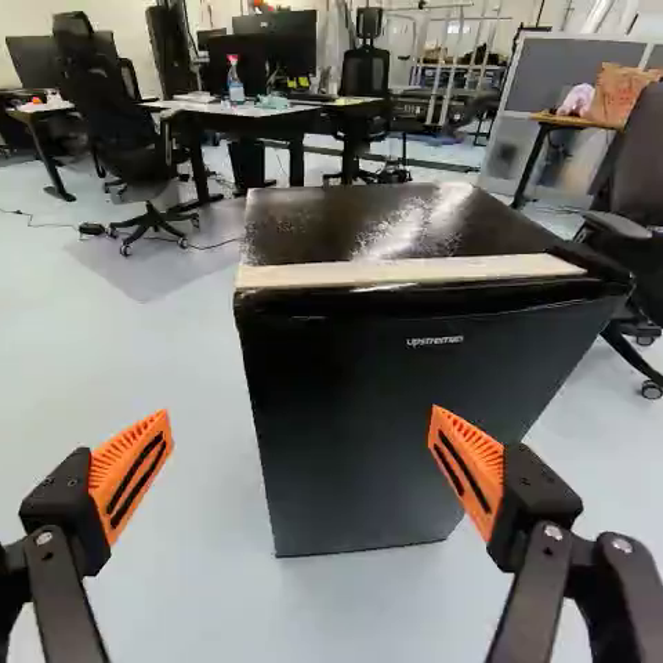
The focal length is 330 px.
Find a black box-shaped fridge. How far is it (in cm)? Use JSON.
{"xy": [392, 300], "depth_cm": 37.4}
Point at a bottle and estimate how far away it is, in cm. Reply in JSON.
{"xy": [236, 90], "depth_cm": 203.9}
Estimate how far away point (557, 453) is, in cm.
109.0
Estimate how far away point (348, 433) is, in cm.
51.5
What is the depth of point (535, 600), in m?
0.087
